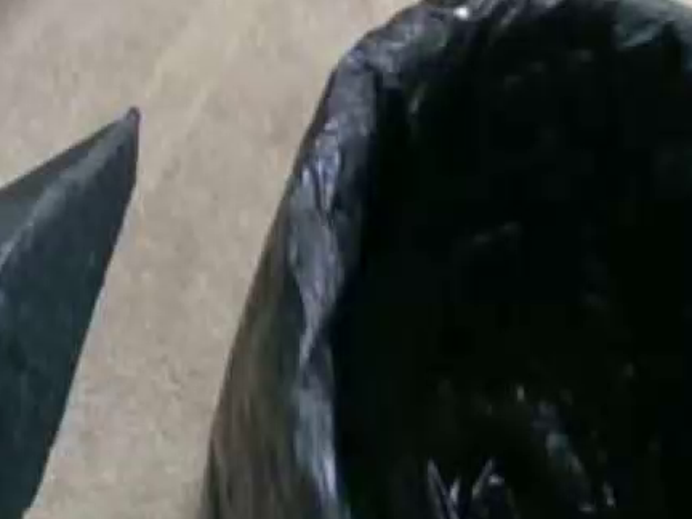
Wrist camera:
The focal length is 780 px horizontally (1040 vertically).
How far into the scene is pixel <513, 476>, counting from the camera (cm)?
about 47.0 cm

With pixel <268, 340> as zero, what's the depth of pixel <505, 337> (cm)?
about 22.4 cm

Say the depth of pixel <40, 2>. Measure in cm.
about 55.6 cm

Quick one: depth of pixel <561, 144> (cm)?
about 33.2 cm

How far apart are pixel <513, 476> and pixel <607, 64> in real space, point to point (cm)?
about 22.6 cm

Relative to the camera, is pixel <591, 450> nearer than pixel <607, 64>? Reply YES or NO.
NO

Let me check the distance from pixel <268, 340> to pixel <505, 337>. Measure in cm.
about 24.8 cm

